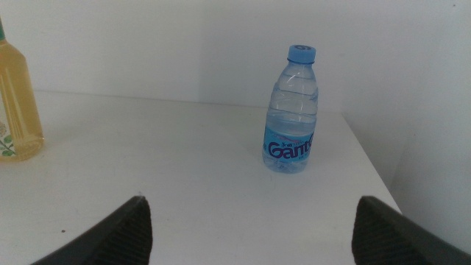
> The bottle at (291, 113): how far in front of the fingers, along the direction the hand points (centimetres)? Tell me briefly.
29.0cm forward.
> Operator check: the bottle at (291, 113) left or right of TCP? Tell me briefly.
Right, judging by the image.
